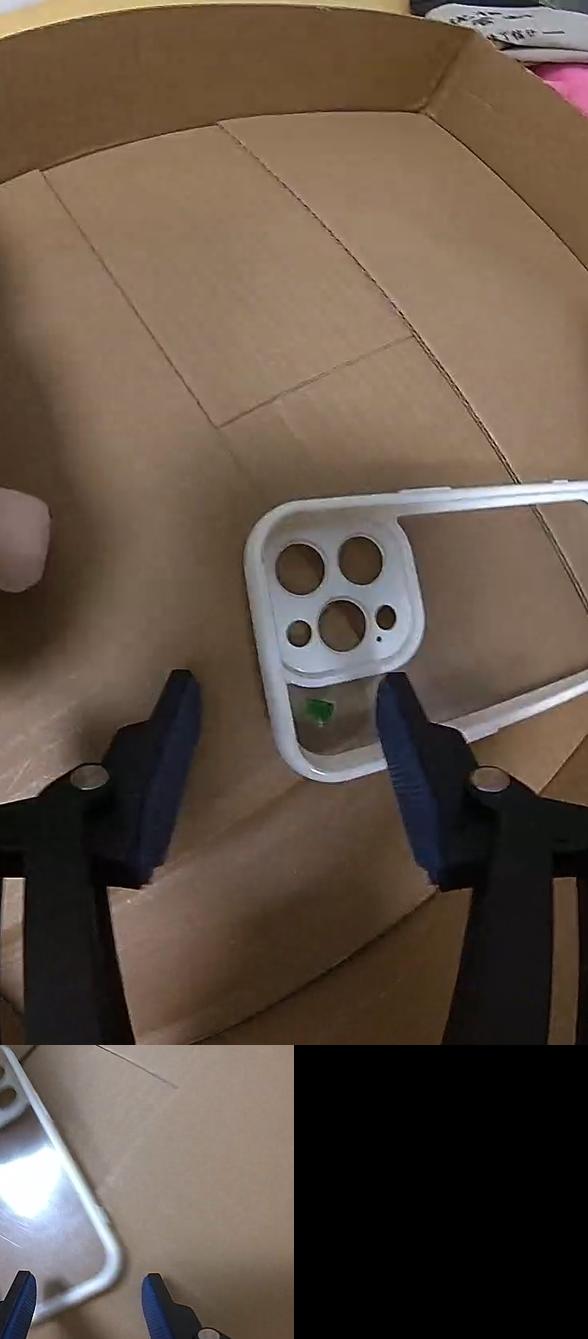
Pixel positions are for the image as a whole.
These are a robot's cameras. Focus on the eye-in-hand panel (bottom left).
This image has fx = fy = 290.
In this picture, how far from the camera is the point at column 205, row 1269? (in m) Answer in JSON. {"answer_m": 0.145}
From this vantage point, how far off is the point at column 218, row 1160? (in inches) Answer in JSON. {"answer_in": 6.1}
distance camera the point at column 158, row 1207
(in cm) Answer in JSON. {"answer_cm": 15.0}
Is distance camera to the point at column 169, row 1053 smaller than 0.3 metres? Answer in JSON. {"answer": true}
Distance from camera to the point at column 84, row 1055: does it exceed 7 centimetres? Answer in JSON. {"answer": true}
